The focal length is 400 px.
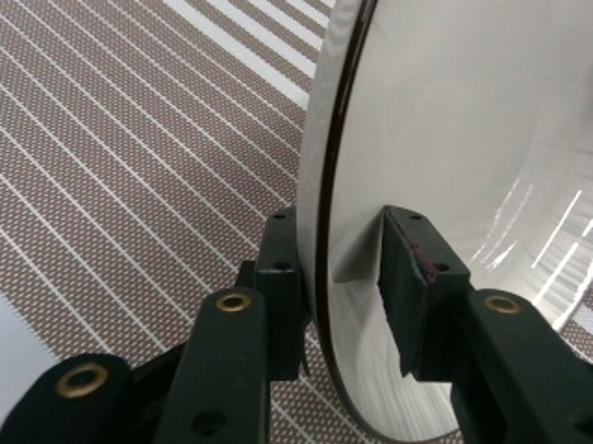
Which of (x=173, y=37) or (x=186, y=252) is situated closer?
(x=186, y=252)

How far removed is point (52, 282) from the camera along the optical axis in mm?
142

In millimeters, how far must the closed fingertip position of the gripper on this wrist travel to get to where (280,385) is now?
59

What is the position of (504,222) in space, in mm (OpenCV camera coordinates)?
(91, 0, 172)

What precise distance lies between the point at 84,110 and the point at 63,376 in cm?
15.8

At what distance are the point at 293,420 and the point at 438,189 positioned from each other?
3.58 inches

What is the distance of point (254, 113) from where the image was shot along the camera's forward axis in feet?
0.653

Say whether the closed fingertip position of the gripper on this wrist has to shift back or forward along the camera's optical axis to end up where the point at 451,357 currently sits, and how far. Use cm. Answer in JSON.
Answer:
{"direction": "back", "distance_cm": 3.8}

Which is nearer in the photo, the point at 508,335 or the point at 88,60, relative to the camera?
the point at 508,335

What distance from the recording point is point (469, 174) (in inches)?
5.62

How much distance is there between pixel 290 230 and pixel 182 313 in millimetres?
71

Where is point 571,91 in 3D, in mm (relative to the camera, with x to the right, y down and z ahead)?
(108, -51, 155)

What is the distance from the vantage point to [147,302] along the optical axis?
0.473ft

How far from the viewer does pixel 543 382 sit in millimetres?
51

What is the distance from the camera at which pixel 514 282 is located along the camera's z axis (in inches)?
6.91

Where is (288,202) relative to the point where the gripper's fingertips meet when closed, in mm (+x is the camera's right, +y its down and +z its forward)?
(-16, -15, 64)

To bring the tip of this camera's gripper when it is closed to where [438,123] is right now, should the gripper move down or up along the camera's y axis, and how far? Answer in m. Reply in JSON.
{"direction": "up", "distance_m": 0.034}

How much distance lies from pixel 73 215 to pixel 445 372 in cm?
14.3

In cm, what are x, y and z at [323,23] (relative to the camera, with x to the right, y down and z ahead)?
(1.7, -12.3, 24.7)

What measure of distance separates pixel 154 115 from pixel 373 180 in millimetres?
130

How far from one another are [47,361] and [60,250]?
0.131 feet

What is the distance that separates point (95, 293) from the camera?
0.468ft

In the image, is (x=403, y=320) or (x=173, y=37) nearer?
(x=403, y=320)

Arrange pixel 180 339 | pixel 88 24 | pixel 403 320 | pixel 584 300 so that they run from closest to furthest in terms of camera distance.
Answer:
pixel 403 320, pixel 180 339, pixel 584 300, pixel 88 24

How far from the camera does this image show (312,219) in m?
0.074

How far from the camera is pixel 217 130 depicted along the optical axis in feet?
0.621

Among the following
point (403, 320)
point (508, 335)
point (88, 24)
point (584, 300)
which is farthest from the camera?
point (88, 24)
